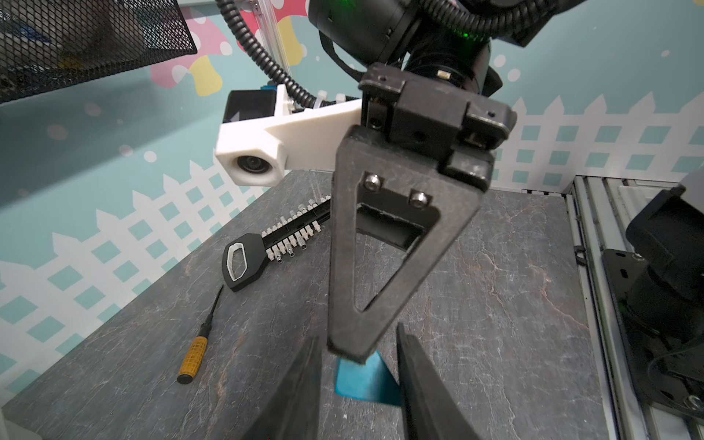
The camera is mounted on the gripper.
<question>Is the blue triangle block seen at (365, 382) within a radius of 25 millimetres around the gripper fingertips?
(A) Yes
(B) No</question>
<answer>A</answer>
